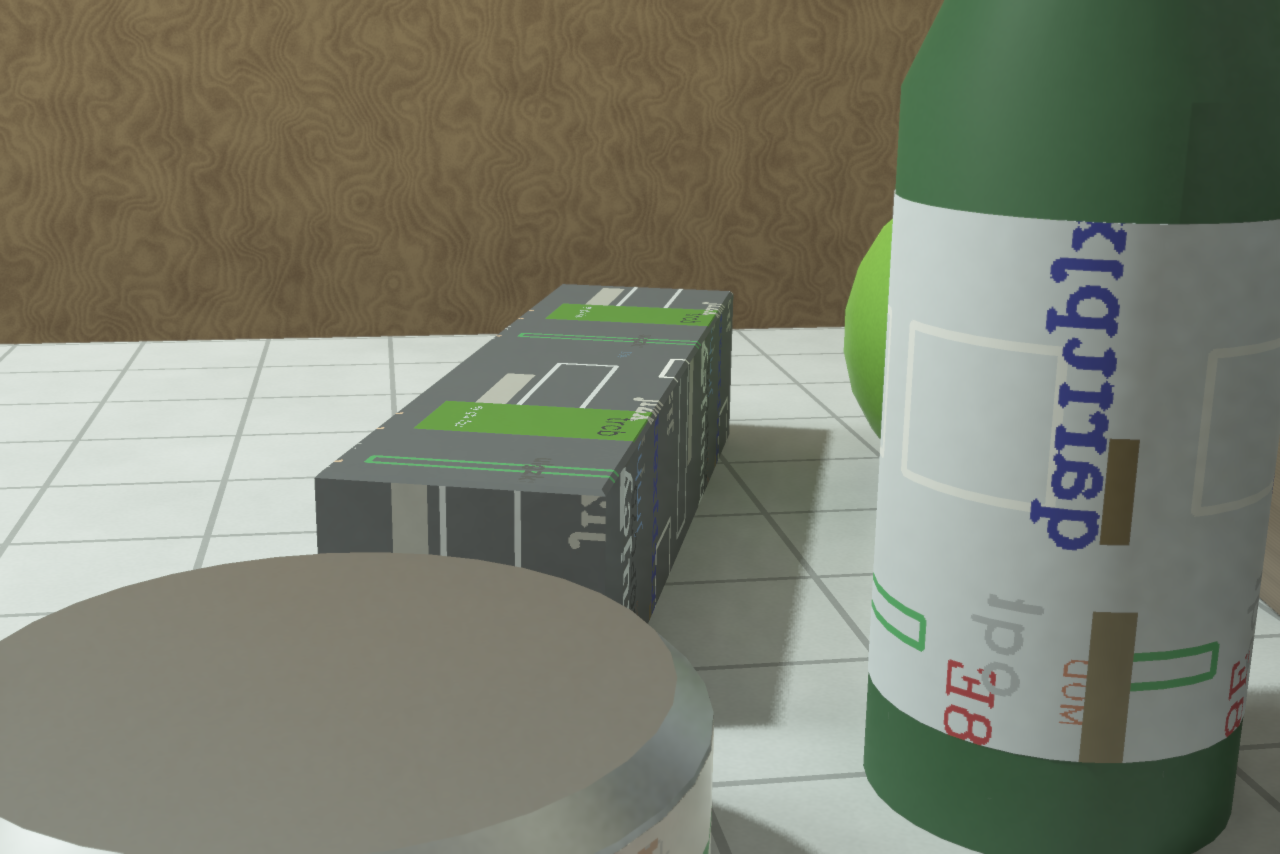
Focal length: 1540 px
If you measured straight from the spot at pixel column 154, row 632 to the box at column 553, row 445 with a ruler, what would you get in meters? Just the number. 0.082
If you measured straight from the spot at pixel column 32, row 101 to the spot at pixel column 1078, row 454 with a ruler, what would you get in meters? Just the number. 0.513
If you measured straight from the spot at pixel column 1224, row 626 to the spot at pixel column 431, row 372 with a ruler, what would you get in meters? Just the number. 0.302
If you measured straight from the spot at pixel column 241, row 669 to the spot at pixel column 1, row 176 with a ruler, what would you get in meters? Just the number. 0.490
What depth would a depth sensor at the camera report for the spot at pixel column 1, row 176 in meters? Just the number. 0.595
So how far away from us is the box at column 553, row 445 in this picture in meters? Just the number. 0.244
How far does the camera sit from the spot at pixel column 154, row 632 in meters? Just the number. 0.176
